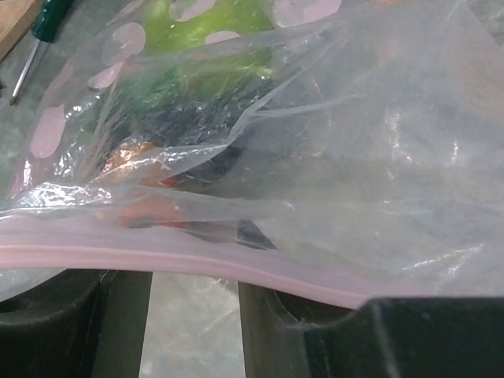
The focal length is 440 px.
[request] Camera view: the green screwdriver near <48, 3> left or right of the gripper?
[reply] left
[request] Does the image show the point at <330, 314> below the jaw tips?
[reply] yes
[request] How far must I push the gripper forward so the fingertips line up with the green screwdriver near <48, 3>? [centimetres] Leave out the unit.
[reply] 29.9
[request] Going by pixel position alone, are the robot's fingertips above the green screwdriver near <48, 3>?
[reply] no
